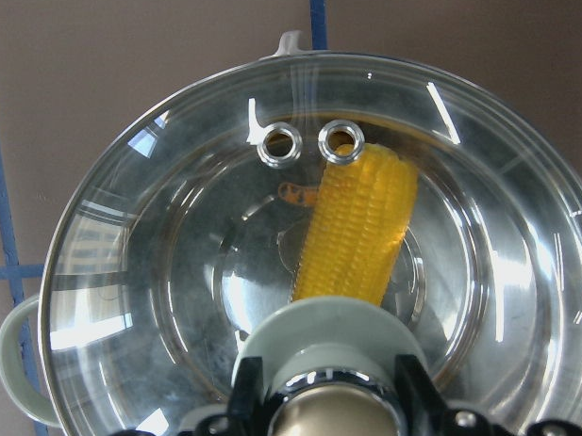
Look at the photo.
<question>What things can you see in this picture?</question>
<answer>A clear glass lid with a metal-topped knob, a shiny metal pot with pale handles, a piece of yellow corn, and a brown surface with blue lines.</answer>
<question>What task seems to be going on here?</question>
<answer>Covering or uncovering a pot of corn.</answer>
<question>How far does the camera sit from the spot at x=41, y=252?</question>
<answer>Approximately 33 centimeters.</answer>
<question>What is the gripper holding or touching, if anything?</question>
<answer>The gripper seems to be holding the knob of a clear glass lid.</answer>
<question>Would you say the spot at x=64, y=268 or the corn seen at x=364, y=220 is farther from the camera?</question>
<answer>The corn seen at x=364, y=220 is the farther one.</answer>
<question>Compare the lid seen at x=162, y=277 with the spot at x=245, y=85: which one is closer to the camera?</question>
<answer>It looks like the spot at x=245, y=85 is nearer.</answer>
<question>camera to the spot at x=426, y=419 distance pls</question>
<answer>I'd estimate 12 centimeters.</answer>
